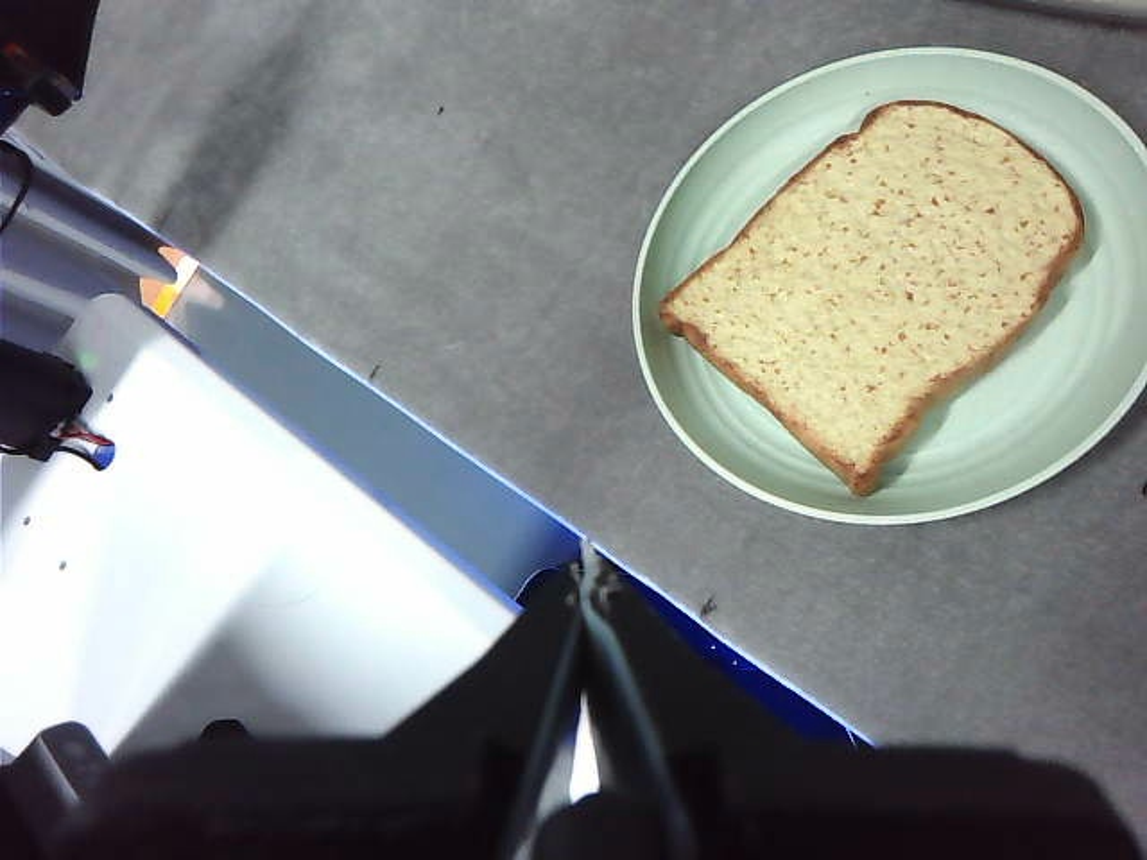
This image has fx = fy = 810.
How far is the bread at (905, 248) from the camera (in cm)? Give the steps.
Actual size ≈ 14.1 cm
Edge pixels: (761, 403), (1011, 136)
Size in the image = √((1011 − 761)² + (403 − 136)²) = 366 px
Distance from the camera = focal length × actual size / size in the image = 810 × 14.1 / 366 = 31.2 cm
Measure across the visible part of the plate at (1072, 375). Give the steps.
Actual size ≈ 19.8 cm
Edge pixels: (889, 51), (889, 524)
Size in the image = 524 − 51 = 473 px
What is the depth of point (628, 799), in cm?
8.4
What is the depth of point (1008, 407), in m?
0.304
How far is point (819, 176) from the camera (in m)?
0.339
